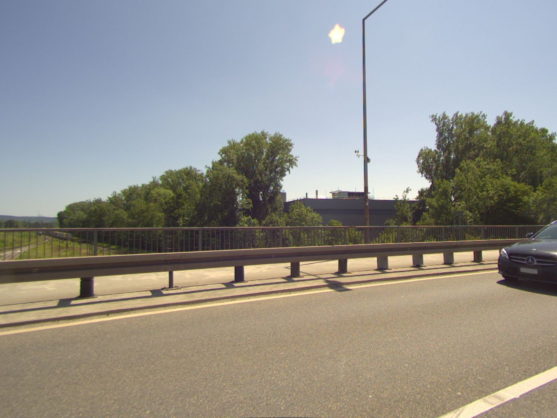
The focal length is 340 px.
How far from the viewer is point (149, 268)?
5.74m

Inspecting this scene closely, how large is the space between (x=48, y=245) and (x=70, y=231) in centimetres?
49

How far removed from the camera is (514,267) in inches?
310

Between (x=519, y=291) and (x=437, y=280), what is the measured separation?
58.2 inches

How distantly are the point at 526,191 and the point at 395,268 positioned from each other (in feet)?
195

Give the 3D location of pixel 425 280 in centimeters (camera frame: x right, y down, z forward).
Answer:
(326, 153, 754)

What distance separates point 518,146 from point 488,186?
31711mm

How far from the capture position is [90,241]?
7.74 metres

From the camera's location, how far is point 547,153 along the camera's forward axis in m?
70.4

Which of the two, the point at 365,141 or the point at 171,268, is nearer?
the point at 171,268

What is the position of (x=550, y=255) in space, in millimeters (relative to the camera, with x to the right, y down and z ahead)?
(5916, 976, 7322)

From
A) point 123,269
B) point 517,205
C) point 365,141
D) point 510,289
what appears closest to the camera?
point 123,269

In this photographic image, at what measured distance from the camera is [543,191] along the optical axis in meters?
50.4

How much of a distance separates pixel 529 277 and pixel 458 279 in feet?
6.48

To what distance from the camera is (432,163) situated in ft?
257

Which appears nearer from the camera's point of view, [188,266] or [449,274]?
[188,266]

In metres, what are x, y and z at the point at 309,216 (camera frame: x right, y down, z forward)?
(5.77, 1.43, 63.35)

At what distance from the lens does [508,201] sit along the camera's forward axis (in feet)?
172

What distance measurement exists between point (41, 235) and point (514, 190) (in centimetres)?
6546

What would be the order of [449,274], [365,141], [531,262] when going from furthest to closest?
[365,141] → [449,274] → [531,262]

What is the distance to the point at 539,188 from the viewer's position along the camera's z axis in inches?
1989

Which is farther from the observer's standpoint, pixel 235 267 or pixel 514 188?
pixel 514 188

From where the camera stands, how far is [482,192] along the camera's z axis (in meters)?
48.9
